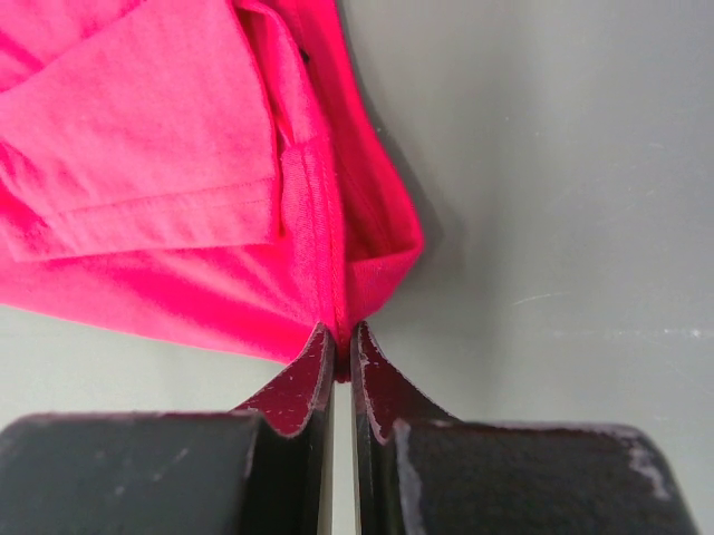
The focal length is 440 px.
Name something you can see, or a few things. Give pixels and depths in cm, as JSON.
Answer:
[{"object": "hem", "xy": [338, 284], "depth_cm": 13.6}]

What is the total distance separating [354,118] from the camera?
0.469 feet

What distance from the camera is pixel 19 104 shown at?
17.2 centimetres

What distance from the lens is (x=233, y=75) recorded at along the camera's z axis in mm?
143

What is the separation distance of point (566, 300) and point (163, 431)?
13.2 centimetres

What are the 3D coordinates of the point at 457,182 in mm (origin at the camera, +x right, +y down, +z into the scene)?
(33, -29, 143)

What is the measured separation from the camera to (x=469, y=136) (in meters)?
0.139

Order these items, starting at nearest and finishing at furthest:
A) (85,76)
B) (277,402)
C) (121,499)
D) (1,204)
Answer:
1. (121,499)
2. (277,402)
3. (85,76)
4. (1,204)

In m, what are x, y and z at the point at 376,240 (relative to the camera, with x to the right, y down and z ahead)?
(0.006, -0.010, 0.144)

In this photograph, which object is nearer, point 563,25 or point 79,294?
point 563,25

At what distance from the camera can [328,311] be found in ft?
0.456

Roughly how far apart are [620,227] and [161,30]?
160 millimetres

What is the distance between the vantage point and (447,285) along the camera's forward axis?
151mm

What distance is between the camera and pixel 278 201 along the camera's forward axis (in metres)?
0.150

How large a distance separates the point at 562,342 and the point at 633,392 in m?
0.025

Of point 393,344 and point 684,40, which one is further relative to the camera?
point 393,344

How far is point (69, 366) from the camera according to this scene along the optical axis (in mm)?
240

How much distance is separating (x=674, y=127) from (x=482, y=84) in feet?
0.177
